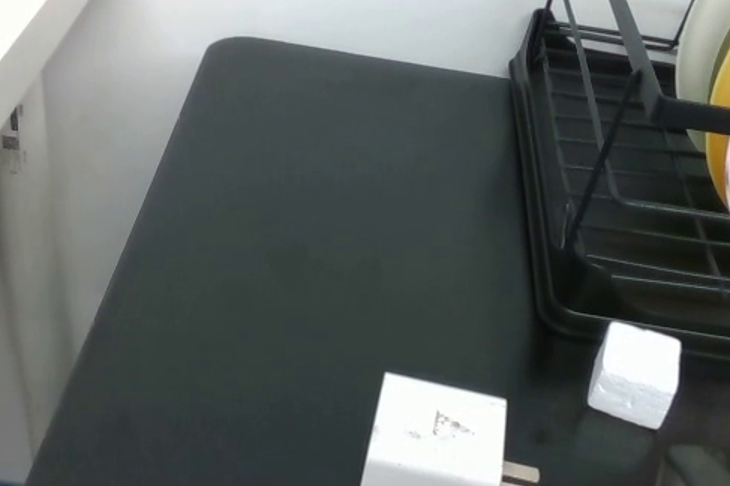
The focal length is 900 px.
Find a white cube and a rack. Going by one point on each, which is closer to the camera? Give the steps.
White cube: pixel (636, 378), depth ≈ 41.0 cm
Rack: pixel (636, 243), depth ≈ 52.1 cm
Compare the depths: 41.0 < 52.1
Closer: white cube
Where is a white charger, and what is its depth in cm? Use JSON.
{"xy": [435, 450], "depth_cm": 35.1}
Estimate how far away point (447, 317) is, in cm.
46.2
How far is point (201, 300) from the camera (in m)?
0.443
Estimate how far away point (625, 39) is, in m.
0.436
